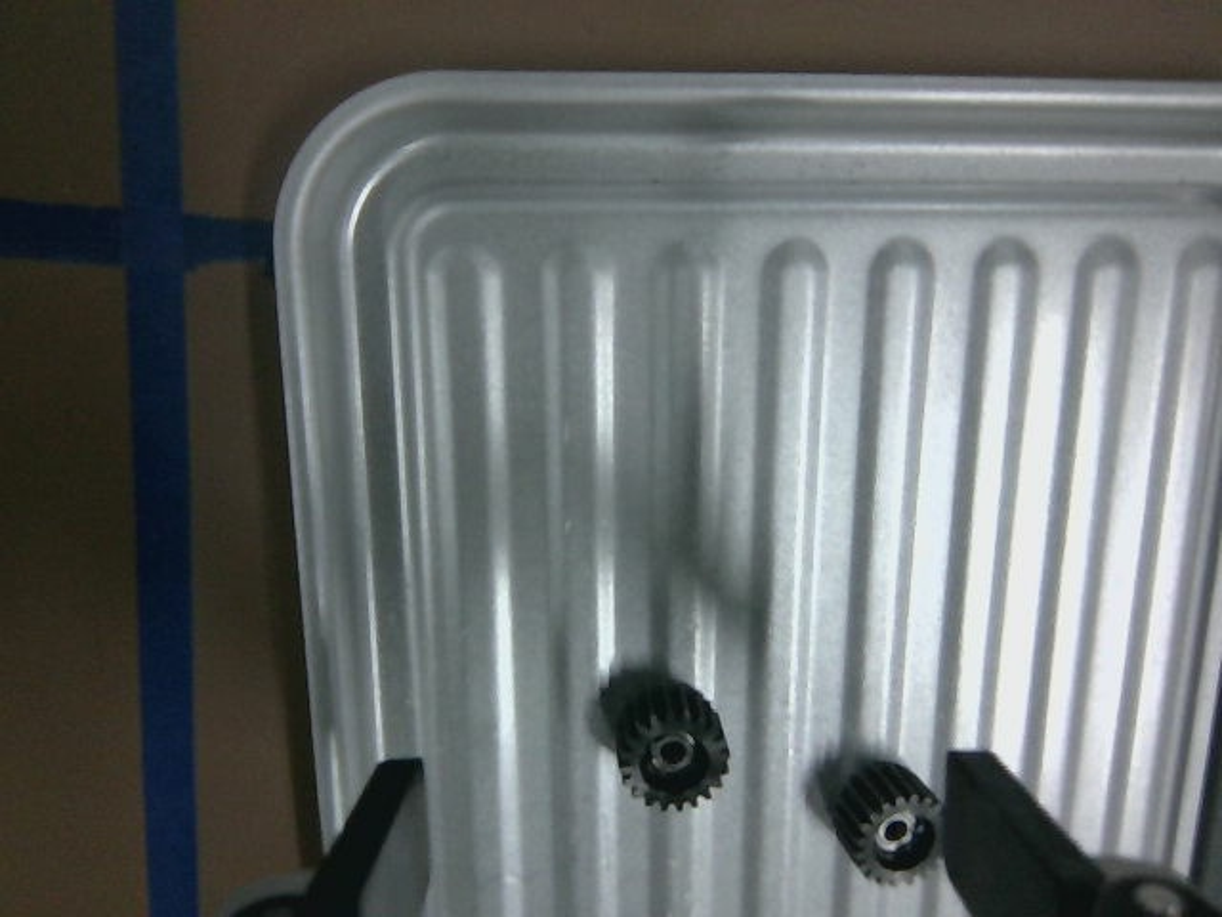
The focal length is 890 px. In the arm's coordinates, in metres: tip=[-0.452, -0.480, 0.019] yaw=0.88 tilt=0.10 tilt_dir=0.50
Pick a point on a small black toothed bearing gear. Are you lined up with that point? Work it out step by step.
Small black toothed bearing gear: at (673, 749)
Going straight down, the gripper lands at: (667, 740)
Offset right in the image ≈ 0.002 m
Offset up in the image ≈ -0.004 m
Image right, in the arm's axes = (cos(yaw), sin(yaw)) = (cos(0.88), sin(0.88)) = (0.637, 0.771)
Image up, in the arm's axes = (-sin(yaw), cos(yaw)) = (-0.771, 0.637)
Move = offset right × image right + offset up × image up = 0.002 × (0.637, 0.771) + (-0.004) × (-0.771, 0.637) = (0.004, -0.001) m
Target = tip + move = (-0.452, -0.480) + (0.004, -0.001) = (-0.448, -0.481) m
Length of the move = √(0.004² + (-0.001)²) = 0.004 m
Lined up (within 0.02 m)? 0.004 < 0.02, so yes
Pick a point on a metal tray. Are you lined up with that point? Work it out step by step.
Metal tray: at (795, 392)
Going straight down, the gripper lands at: (667, 740)
Offset right in the image ≈ 0.028 m
Offset up in the image ≈ 0.067 m
Image right, in the arm's axes = (cos(yaw), sin(yaw)) = (cos(0.88), sin(0.88)) = (0.637, 0.771)
Image up, in the arm's axes = (-sin(yaw), cos(yaw)) = (-0.771, 0.637)
Move = offset right × image right + offset up × image up = 0.028 × (0.637, 0.771) + 0.067 × (-0.771, 0.637) = (-0.034, 0.064) m
Target = tip + move = (-0.452, -0.480) + (-0.034, 0.064) = (-0.486, -0.416) m
Length of the move = √((-0.034)² + 0.064²) = 0.072 m
Lined up (within 0.02 m)? 0.072 ≥ 0.02, so no
